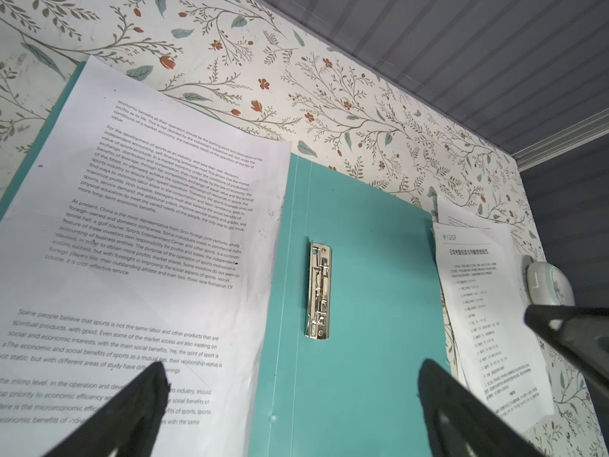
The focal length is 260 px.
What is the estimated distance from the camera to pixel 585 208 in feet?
2.107

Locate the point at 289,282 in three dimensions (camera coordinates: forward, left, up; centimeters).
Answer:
(27.3, 1.6, -5.4)

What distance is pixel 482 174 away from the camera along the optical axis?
0.591 meters

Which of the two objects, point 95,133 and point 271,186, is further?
point 271,186

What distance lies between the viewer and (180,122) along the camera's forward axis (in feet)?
0.866

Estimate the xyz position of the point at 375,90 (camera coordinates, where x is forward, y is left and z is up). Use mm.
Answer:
(476, -128, 235)

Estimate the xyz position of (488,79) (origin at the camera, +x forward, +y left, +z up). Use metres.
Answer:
(0.556, -0.381, 0.290)

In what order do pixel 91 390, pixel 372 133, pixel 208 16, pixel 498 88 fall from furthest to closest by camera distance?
pixel 498 88 > pixel 372 133 > pixel 208 16 > pixel 91 390

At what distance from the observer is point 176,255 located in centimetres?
22.5

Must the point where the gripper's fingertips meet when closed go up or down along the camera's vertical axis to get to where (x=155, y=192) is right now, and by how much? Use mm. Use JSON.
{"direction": "up", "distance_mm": 82}

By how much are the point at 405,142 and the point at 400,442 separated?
16.37 inches

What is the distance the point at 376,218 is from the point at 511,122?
1.810 ft

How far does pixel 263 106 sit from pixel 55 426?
336 mm

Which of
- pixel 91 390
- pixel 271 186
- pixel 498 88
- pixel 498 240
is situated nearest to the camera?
pixel 91 390

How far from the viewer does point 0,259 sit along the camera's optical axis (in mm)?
167

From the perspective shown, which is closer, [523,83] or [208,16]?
[208,16]

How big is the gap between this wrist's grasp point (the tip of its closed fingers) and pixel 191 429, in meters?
0.159

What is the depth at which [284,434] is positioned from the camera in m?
0.226

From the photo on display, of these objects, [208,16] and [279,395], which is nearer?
[279,395]

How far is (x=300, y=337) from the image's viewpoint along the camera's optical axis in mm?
261

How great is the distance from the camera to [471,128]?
26.59 inches

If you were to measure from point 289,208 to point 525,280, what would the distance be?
0.536 metres

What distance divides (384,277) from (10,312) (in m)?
0.353

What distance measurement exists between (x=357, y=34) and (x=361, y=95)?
12.0cm

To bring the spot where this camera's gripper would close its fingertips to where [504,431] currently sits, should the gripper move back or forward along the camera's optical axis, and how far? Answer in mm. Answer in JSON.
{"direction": "back", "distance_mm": 28}

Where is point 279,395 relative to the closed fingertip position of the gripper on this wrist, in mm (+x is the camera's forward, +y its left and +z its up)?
(140, 17, -92)

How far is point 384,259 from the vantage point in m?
0.353
